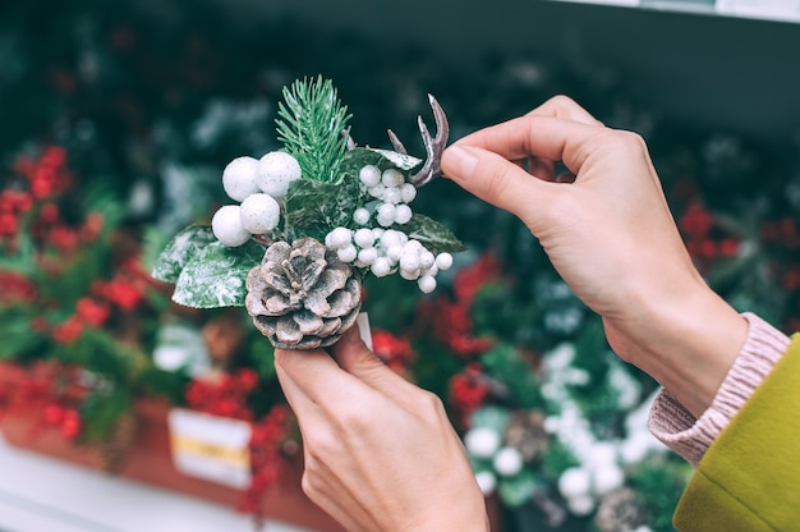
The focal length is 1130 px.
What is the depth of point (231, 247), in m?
0.562
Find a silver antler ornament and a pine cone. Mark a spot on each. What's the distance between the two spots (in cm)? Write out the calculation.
Silver antler ornament: pixel (430, 145), depth ~ 55.9 cm
Pine cone: pixel (303, 296), depth ~ 52.4 cm
Offset across the image ~ 9.5 cm
Depth offset = 55.9 - 52.4 = 3.5 cm
Total distance = sqrt(offset across the image**2 + depth offset**2) = sqrt(9.5**2 + 3.5**2) = 10.1 cm
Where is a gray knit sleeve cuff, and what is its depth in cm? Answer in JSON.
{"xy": [726, 397], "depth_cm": 53.0}
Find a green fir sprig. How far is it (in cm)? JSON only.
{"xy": [315, 128], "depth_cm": 53.7}
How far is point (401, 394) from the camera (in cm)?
56.6
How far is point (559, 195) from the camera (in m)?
0.544
